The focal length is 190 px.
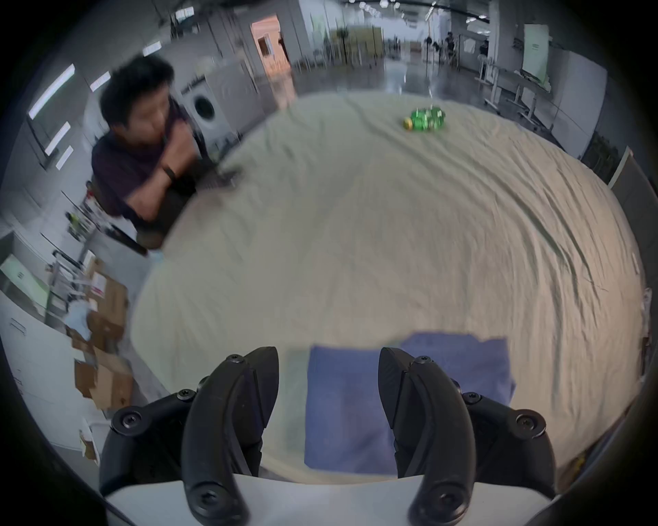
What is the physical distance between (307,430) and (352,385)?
0.276ft

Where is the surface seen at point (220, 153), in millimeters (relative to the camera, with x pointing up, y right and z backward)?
(1100, -1085, -1549)

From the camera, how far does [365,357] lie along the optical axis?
213 millimetres

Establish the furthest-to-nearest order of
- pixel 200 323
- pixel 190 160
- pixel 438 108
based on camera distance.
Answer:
pixel 190 160, pixel 438 108, pixel 200 323

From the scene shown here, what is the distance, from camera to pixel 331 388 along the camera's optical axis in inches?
7.90

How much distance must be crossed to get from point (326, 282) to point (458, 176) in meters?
0.336

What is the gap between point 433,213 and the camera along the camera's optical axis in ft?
0.936

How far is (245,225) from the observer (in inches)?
13.92

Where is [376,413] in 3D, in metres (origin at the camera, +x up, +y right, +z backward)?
(-0.171, 0.054, -0.177)

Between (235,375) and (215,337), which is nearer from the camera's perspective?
(235,375)

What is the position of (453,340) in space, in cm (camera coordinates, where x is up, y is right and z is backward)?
(-9.6, 15.4, -19.9)

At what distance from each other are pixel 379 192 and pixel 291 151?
0.278 m

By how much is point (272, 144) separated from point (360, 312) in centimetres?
53.1

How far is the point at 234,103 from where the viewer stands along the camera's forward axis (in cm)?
142.0

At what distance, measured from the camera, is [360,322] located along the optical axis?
23.6 centimetres

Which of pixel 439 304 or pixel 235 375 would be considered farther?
pixel 439 304

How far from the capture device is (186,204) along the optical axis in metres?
0.466

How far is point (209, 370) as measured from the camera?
9.32 inches

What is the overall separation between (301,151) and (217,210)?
0.252 metres

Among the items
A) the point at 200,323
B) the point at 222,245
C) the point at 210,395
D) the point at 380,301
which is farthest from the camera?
the point at 222,245

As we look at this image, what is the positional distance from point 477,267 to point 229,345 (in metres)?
0.383

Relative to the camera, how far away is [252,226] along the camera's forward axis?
0.348m

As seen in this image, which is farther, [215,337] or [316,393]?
[215,337]
